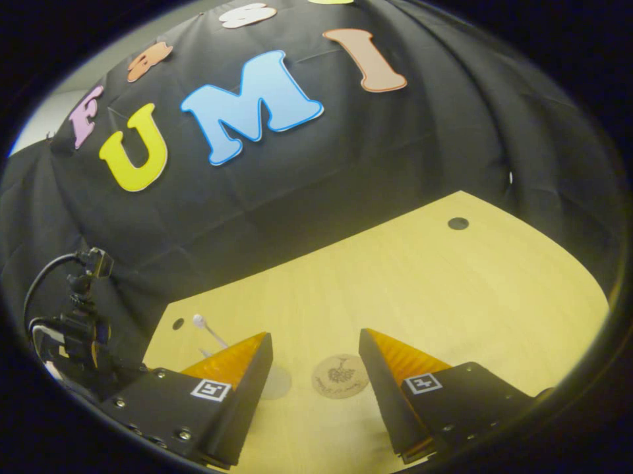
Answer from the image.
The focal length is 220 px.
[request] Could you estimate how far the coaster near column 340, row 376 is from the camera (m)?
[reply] 0.24 m
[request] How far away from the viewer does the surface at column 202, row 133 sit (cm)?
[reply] 48 cm
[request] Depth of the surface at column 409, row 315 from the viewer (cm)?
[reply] 29 cm
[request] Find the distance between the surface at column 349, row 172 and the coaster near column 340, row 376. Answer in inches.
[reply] 20 in
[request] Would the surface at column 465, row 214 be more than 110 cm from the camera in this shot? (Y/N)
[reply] N
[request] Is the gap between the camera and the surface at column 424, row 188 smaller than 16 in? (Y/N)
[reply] N
